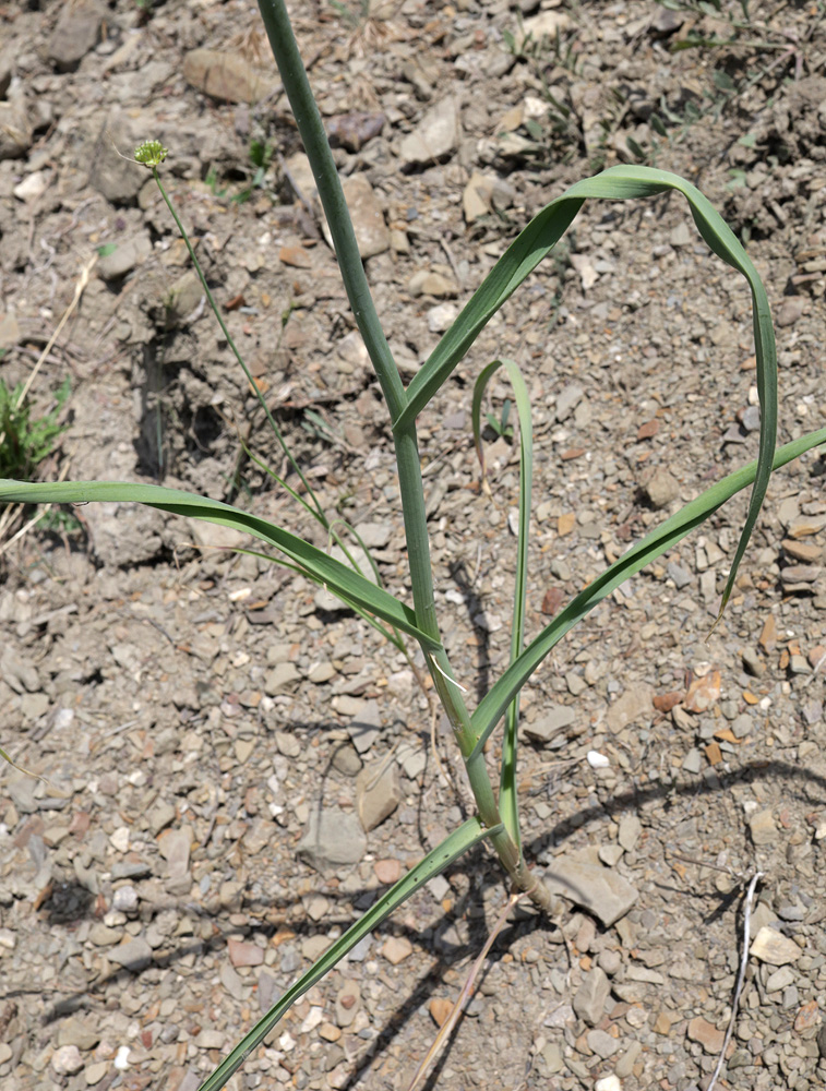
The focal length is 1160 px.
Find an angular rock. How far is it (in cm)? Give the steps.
Location: (227, 76)
Opposite edges: (183, 63), (274, 91)
Span in the image = sqrt((274 - 183)^2 + (91 - 63)^2) = 95 px
Real span: about 6.9 cm
Distance = focal length * real span / span in the image = 1160 * 6.9 / 95 = 84.3 cm
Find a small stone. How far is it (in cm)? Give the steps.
Location: (591, 885)
Opposite edges: (552, 861), (629, 909)
Span in the image = sqrt((629 - 552)^2 + (909 - 861)^2) = 91 px
Real span: about 4.2 cm
Distance = focal length * real span / span in the image = 1160 * 4.2 / 91 = 53.5 cm
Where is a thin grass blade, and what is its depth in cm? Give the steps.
Location: (521, 572)
Opposite edges: (507, 359), (517, 847)
Span in the image = sqrt((517 - 507)^2 + (847 - 359)^2) = 488 px
Real span: about 21.0 cm
Distance = focal length * real span / span in the image = 1160 * 21.0 / 488 = 49.9 cm
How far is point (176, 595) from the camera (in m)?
0.70
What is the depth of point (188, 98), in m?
0.85
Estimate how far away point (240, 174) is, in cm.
79.4
